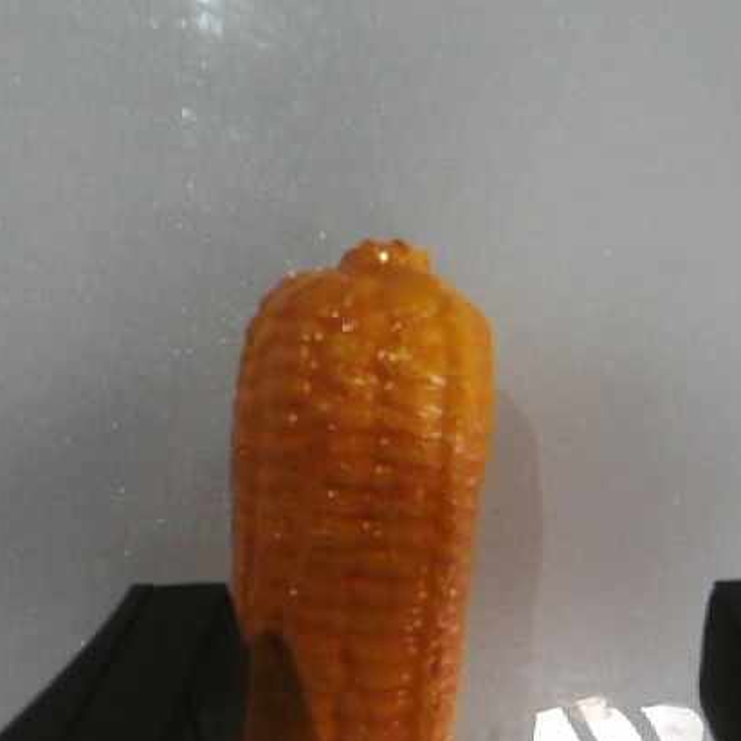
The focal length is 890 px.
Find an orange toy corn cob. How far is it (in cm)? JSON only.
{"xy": [366, 365], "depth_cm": 13.6}
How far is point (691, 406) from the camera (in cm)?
18.5
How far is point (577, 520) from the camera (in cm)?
18.3
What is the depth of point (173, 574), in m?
0.182
